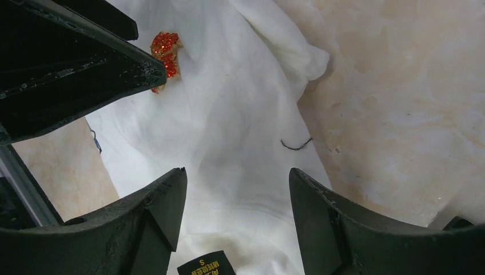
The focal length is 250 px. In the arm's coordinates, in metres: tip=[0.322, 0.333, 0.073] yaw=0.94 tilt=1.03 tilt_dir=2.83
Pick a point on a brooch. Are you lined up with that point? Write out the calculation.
Brooch: at (165, 50)
Where the gripper would land if lowered straight down: (244, 172)
Error right in the image ≈ -0.059 m
Error up in the image ≈ 0.087 m
Image right, in the arm's axes = (cos(yaw), sin(yaw)) = (cos(0.94), sin(0.94)) = (0.590, 0.808)
Image up, in the arm's axes = (-sin(yaw), cos(yaw)) = (-0.808, 0.590)
Move = error right × image right + error up × image up = -0.059 × (0.590, 0.808) + 0.087 × (-0.808, 0.590) = (-0.105, 0.004) m
Target = tip + move = (0.322, 0.333) + (-0.105, 0.004) = (0.217, 0.337) m
Distance to move = √((-0.105)² + 0.004²) = 0.105 m
Lined up (within 0.02 m)? 0.105 ≥ 0.02, so no
